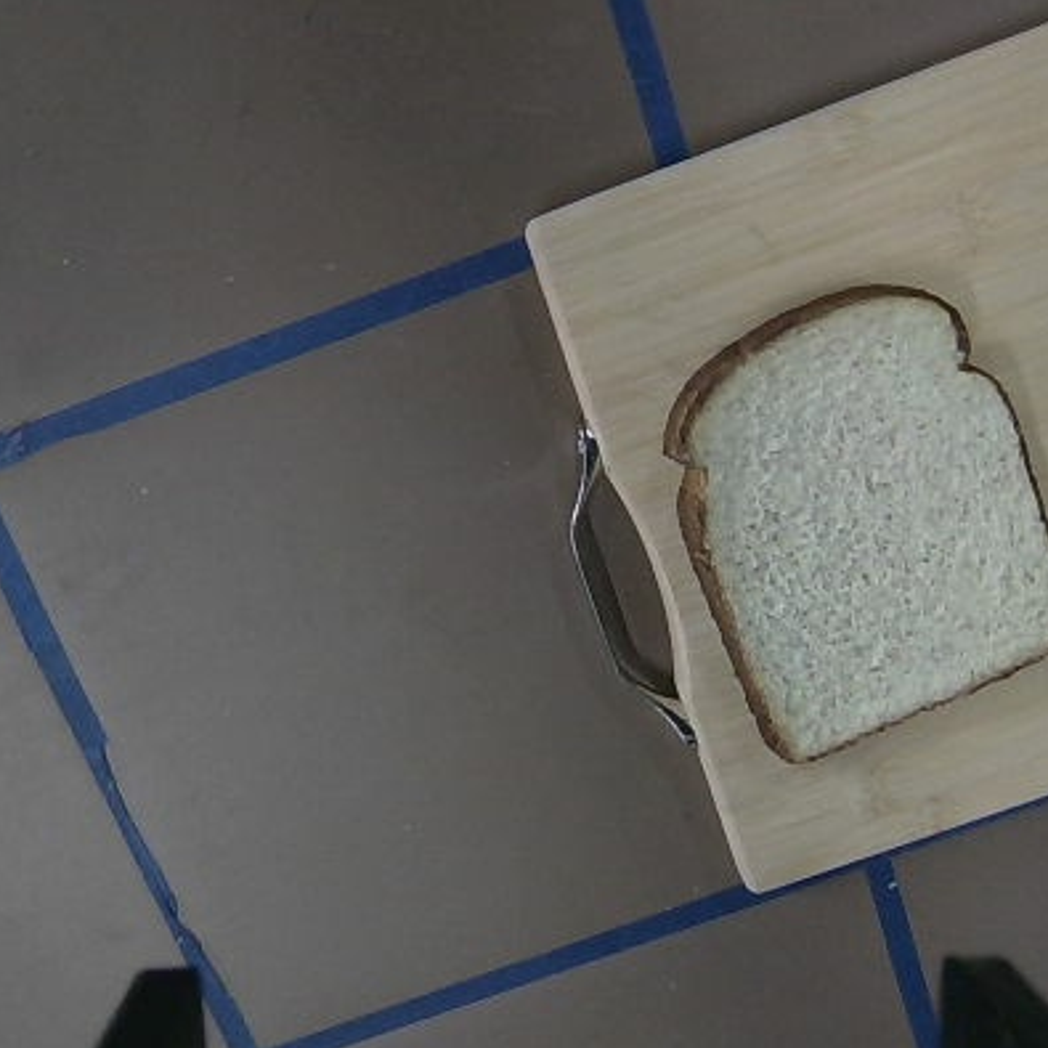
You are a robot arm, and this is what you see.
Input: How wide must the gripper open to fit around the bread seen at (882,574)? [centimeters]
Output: 10.2 cm
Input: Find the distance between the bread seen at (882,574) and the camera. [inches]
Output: 14.9 in
